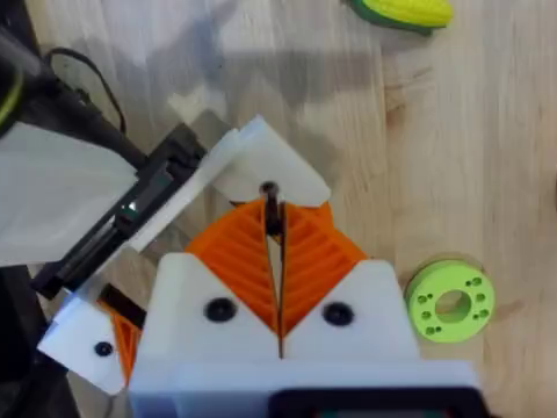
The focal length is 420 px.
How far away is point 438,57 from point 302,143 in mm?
141

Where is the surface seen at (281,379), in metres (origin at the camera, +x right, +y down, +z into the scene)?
(0.001, 0.043, 0.108)

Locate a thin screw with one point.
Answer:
(270, 218)

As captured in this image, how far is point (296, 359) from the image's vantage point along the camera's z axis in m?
0.114

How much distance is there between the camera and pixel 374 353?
116mm

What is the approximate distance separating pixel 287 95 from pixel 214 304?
277 millimetres

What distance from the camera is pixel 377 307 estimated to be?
5.18 inches

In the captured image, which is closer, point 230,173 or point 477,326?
point 230,173

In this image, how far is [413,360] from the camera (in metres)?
0.115

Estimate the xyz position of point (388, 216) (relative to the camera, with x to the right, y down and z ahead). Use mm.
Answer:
(107, 7, 418)

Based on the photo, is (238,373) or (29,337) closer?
(238,373)

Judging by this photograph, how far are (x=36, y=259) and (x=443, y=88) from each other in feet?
1.149

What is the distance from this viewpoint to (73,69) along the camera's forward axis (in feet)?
1.162

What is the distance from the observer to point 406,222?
0.421 metres

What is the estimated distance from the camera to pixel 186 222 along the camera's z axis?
0.405 m

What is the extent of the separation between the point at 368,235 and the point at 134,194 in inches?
10.98

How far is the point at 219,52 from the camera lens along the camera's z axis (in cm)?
36.0

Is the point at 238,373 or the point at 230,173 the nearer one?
the point at 238,373
